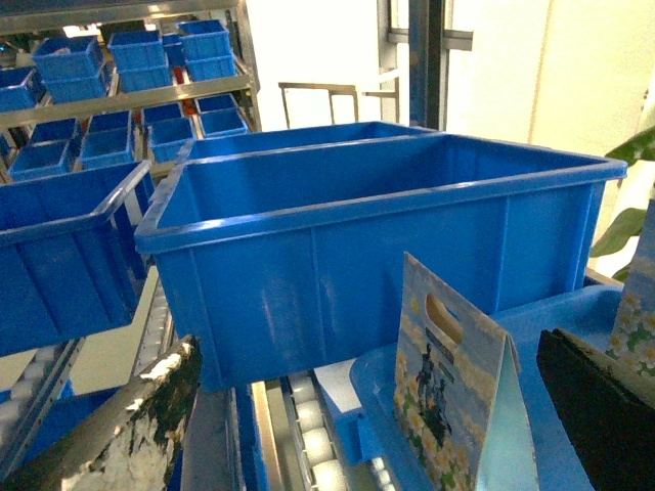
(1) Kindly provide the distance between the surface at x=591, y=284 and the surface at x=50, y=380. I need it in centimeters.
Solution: 68.1 centimeters
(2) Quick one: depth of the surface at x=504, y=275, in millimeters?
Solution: Maybe 434 millimeters.
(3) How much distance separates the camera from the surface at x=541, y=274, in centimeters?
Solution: Close to 45.2 centimeters.
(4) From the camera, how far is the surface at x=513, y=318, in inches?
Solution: Somewhere near 17.1 inches.
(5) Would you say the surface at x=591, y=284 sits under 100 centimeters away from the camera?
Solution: Yes
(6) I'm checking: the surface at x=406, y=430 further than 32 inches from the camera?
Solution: No
